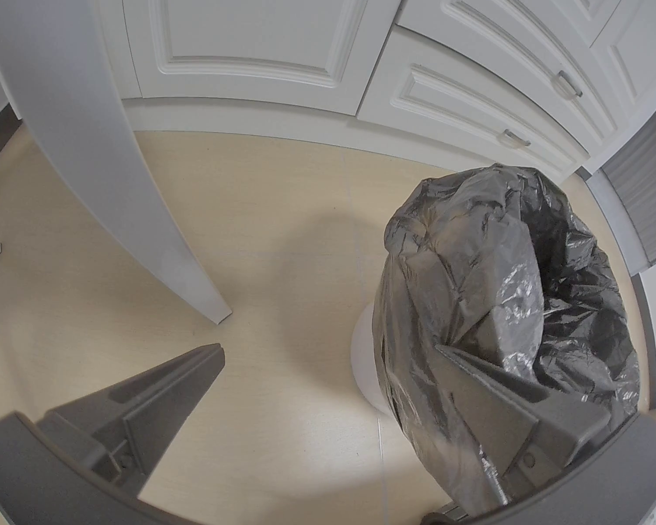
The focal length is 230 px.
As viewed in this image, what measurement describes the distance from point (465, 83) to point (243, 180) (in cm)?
44.1

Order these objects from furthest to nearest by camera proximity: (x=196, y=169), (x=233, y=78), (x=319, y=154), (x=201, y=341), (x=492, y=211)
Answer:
(x=319, y=154), (x=196, y=169), (x=233, y=78), (x=201, y=341), (x=492, y=211)

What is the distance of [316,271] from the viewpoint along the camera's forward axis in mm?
328

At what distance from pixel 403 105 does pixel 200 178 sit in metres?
0.390

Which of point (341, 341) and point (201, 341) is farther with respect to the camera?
point (341, 341)

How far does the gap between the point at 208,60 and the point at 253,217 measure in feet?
0.873

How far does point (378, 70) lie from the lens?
285 mm

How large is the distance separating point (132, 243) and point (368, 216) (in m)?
0.361

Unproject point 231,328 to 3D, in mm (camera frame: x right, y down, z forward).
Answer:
(-120, 84, 267)

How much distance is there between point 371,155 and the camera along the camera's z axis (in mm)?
465

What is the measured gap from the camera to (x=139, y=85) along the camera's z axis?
242 millimetres

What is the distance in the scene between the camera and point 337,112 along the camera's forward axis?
36.7cm

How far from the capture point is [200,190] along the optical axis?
33.0 cm

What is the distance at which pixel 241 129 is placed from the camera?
383 mm

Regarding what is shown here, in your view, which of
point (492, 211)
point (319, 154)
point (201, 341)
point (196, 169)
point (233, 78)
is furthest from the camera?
point (319, 154)

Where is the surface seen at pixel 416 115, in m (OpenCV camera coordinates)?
(0.175, -0.280, 0.368)

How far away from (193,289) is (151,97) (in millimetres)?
395

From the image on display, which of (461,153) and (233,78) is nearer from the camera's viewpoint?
(233,78)

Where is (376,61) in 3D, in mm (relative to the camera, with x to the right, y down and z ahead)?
(78, -313, 270)

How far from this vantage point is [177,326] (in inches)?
9.77

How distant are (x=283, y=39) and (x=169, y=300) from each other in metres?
0.399

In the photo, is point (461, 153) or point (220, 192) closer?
point (220, 192)

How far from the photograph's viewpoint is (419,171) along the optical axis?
489 mm
